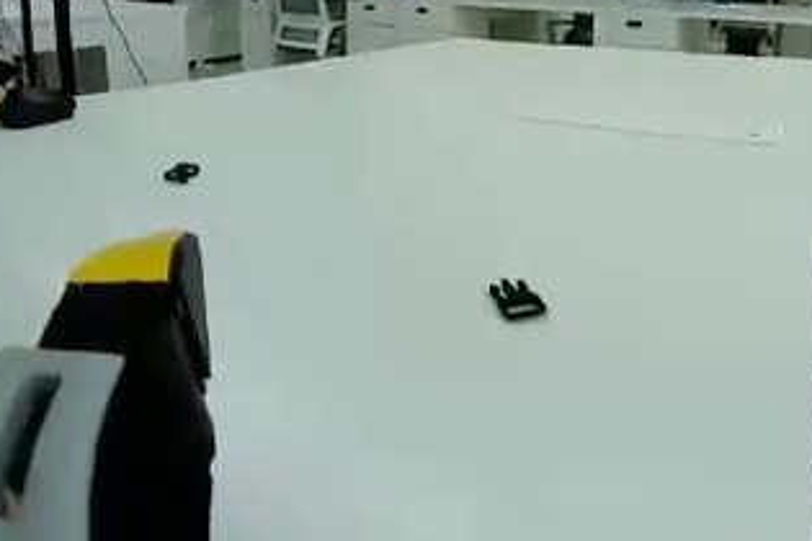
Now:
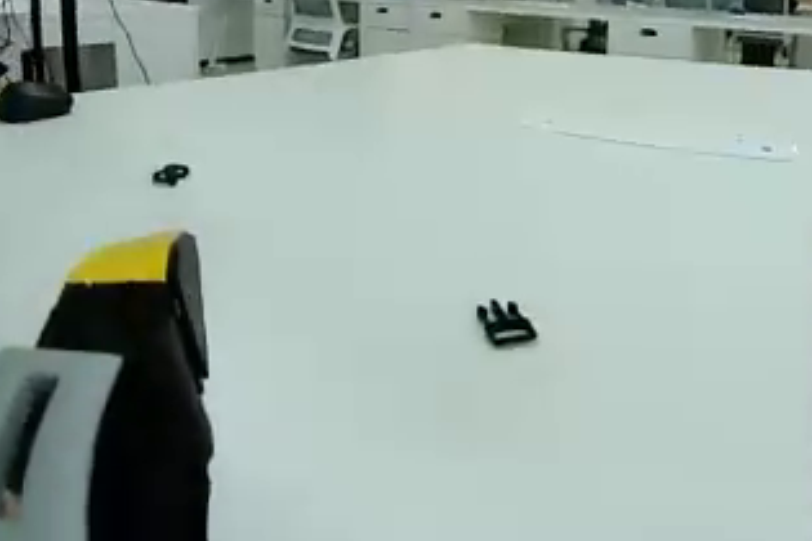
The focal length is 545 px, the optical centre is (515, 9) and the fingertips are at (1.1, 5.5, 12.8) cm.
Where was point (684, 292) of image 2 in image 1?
[683, 268]
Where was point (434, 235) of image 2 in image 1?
[438, 222]
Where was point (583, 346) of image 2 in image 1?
[589, 318]
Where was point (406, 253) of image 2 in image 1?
[412, 240]
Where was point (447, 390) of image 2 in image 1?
[462, 363]
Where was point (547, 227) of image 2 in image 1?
[547, 211]
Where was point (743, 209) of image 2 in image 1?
[736, 192]
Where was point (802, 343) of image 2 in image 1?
[803, 336]
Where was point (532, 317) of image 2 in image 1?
[540, 293]
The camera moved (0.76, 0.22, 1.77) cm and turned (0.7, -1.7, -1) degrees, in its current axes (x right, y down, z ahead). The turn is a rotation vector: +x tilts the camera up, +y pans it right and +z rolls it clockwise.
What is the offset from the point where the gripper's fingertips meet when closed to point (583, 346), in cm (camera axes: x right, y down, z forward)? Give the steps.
Same point in image 1: (589, 318)
Lens distortion: too large to triangulate
Estimated depth ≈ 19.5 cm
Right of the camera ≈ 2.8 cm
Down from the camera ≈ 14.1 cm
Offset = (right, down, depth) − fingertips = (2.8, 14.1, 19.5) − (1.1, 5.5, 12.8) = (1.7, 8.6, 6.7) cm
Between the fingers? no
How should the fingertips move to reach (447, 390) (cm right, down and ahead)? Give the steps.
Same point in image 1: (462, 363)
Lens distortion: too large to triangulate
Estimated depth ≈ 16.4 cm
Right of the camera ≈ -2.5 cm
Down from the camera ≈ 14.1 cm
Offset = (right, down, depth) − fingertips = (-2.5, 14.1, 16.4) − (1.1, 5.5, 12.8) = (-3.6, 8.6, 3.6) cm
Between the fingers? no
